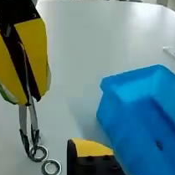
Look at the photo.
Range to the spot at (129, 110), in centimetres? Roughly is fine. 17
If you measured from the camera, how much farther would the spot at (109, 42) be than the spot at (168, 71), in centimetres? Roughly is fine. 16
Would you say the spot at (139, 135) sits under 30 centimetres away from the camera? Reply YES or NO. YES
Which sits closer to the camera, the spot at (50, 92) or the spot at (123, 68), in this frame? spot at (50, 92)
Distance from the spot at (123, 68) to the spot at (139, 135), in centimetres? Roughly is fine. 18
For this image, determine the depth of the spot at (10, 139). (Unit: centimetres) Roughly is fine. 17
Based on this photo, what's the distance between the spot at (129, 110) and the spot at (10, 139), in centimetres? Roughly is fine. 12
